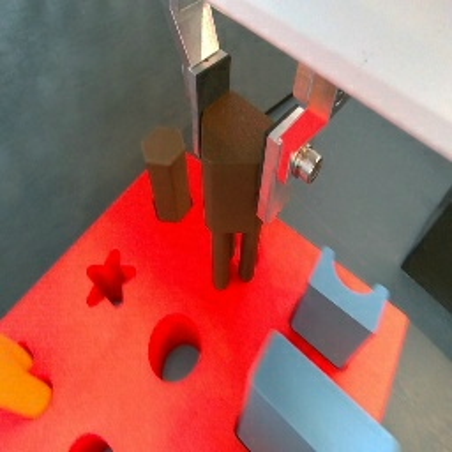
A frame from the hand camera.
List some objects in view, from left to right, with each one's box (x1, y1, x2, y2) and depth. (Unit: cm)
red board with holes: [0, 161, 408, 452], 19.4 cm
orange plastic piece: [0, 334, 51, 418], 15.3 cm
brown hexagonal peg: [141, 127, 191, 222], 19.9 cm
blue rectangular block: [237, 332, 399, 452], 7.8 cm
blue notched block: [291, 247, 388, 367], 15.3 cm

